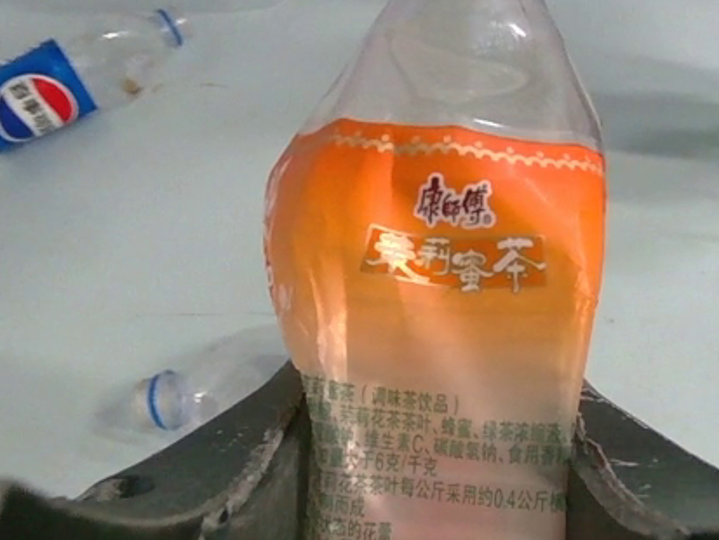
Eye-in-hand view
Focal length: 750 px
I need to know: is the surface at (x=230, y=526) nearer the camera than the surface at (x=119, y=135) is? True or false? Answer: true
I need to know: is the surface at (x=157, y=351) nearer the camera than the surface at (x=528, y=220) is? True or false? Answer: false
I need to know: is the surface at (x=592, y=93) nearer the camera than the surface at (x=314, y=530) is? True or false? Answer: false
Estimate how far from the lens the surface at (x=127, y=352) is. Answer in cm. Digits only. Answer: 46.0
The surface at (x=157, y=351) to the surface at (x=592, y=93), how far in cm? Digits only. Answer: 34.2
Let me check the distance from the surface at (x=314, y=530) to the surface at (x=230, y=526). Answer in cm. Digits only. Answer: 3.1
